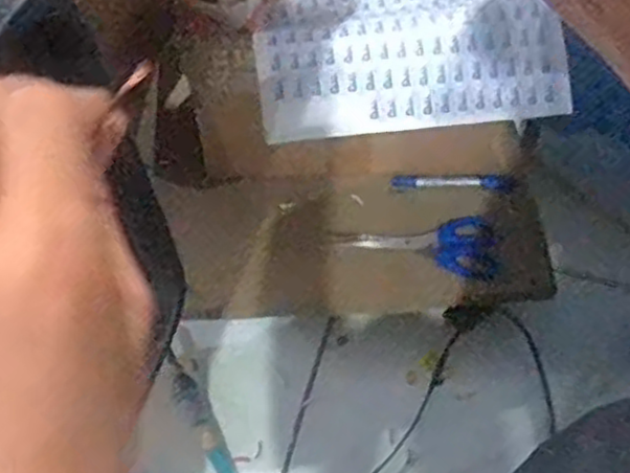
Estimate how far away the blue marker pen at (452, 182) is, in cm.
84.0
